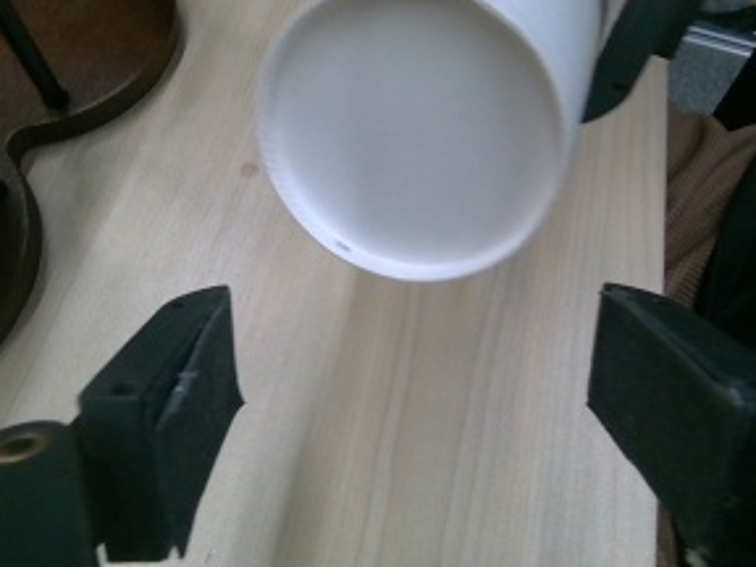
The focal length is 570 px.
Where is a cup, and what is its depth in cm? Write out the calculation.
Pixel: (431, 64)
Edge pixels: (258, 126), (578, 126)
Apparent size = 578 - 258 = 320 px
Actual size ≈ 5.4 cm
Distance from the camera = focal length · actual size / apparent size = 570 · 5.4 / 320 = 9.6 cm
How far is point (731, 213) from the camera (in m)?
0.284
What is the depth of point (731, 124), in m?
0.412
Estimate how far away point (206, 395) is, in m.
0.081
